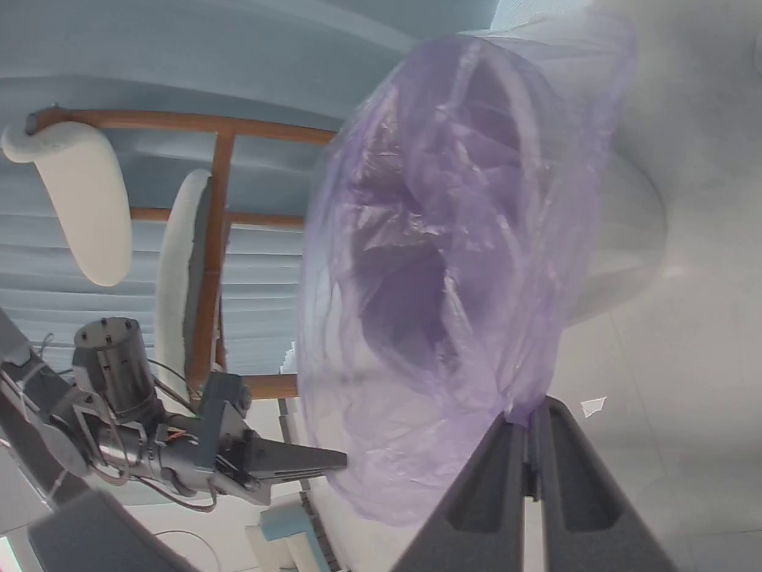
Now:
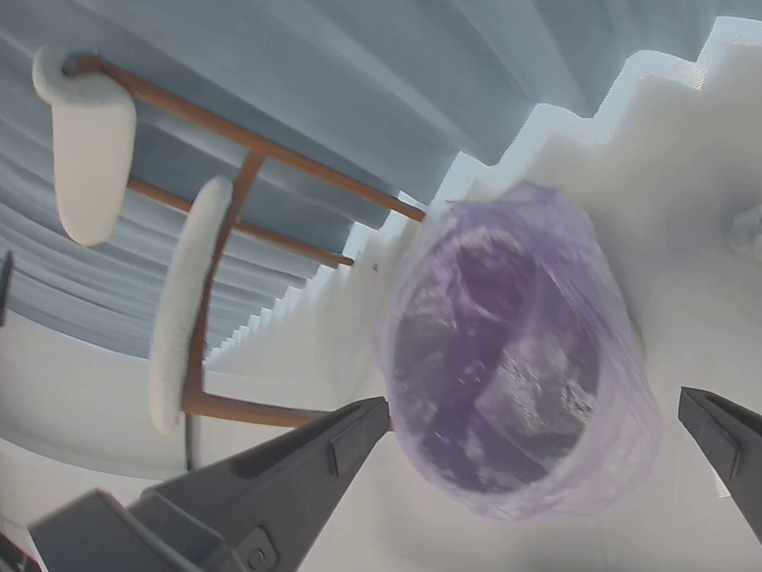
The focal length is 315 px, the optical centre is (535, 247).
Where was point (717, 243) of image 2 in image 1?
[744, 74]
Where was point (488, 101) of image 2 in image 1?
[443, 4]
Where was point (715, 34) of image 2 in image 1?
out of view
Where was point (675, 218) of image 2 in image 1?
[684, 60]
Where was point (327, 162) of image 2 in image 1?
[302, 124]
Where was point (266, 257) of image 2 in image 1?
[289, 244]
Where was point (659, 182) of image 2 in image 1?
[655, 25]
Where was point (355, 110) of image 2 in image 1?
[312, 61]
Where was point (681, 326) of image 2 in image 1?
[721, 185]
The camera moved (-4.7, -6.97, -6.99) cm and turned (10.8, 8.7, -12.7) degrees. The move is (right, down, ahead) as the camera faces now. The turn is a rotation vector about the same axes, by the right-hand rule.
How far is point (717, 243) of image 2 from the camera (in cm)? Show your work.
Match in image 1: (744, 74)
Lens distortion: too large to triangulate
Depth ≈ 38.4 cm
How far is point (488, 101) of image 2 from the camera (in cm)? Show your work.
Match in image 1: (443, 4)
Lens distortion: too large to triangulate
Depth ≈ 51.7 cm
